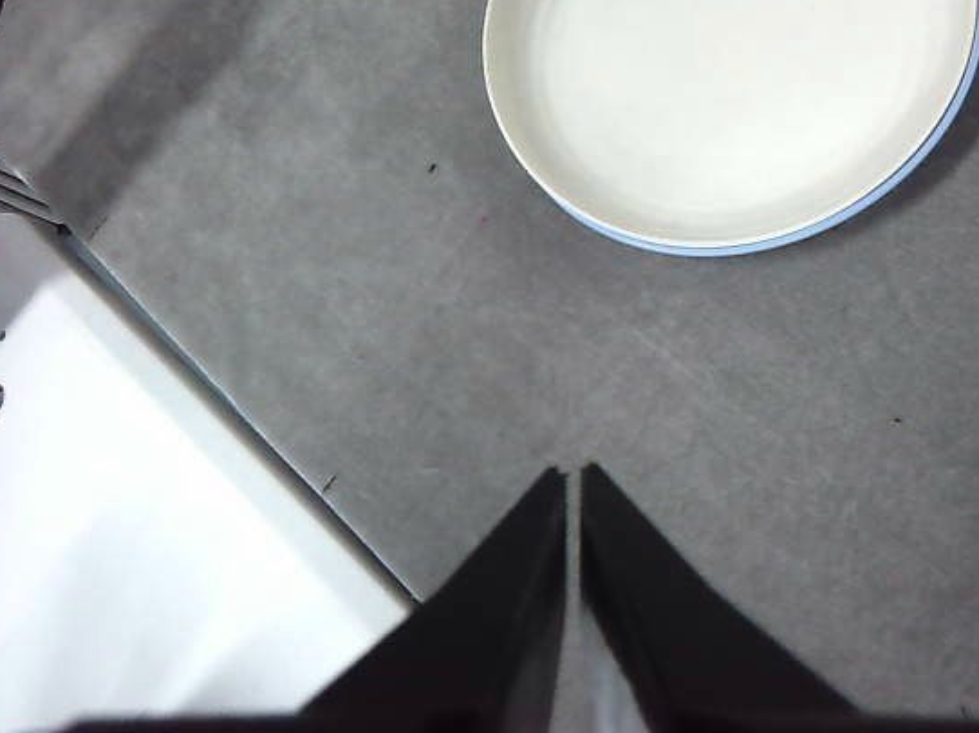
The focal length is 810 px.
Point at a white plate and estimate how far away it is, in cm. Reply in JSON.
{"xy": [734, 47], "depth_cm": 36.4}
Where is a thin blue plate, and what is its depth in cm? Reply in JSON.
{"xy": [842, 215], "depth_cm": 31.0}
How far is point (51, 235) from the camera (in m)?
0.47
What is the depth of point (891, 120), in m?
0.33
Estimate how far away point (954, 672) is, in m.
0.28
